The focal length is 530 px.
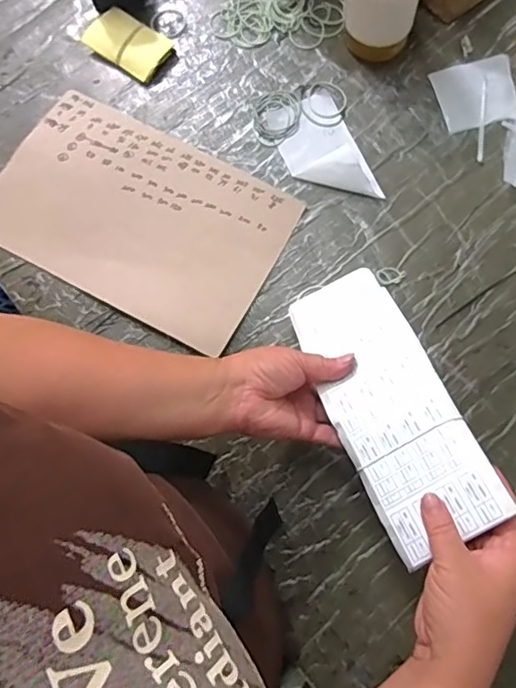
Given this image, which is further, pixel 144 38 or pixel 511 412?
pixel 144 38

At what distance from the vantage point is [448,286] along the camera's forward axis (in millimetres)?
559

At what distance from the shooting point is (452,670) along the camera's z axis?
0.339 metres

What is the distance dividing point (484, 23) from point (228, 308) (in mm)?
472

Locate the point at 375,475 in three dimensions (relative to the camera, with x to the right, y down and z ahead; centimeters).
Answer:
(9.4, 10.1, 42.5)

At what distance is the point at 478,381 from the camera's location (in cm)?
54.3

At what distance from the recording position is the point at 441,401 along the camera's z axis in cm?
41.2

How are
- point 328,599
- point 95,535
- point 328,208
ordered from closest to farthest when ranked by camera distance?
point 95,535 → point 328,599 → point 328,208

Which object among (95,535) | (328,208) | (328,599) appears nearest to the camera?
(95,535)

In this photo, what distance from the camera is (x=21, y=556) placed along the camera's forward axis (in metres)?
0.225

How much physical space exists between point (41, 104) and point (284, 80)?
0.286 m

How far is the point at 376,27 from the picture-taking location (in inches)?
21.24

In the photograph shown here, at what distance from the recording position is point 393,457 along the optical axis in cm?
41.8

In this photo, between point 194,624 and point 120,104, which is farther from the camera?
point 120,104

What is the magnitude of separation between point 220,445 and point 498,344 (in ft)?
1.017

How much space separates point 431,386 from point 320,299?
14.7cm

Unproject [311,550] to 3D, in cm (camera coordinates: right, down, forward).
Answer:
(5.5, 19.8, 54.0)

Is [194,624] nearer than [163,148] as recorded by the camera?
Yes

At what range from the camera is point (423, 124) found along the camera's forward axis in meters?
0.586

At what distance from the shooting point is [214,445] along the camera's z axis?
0.561 m

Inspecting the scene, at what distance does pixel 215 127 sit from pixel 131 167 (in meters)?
0.107

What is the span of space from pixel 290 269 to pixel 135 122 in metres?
0.254

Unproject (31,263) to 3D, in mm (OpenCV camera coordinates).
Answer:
(-241, -91, 603)
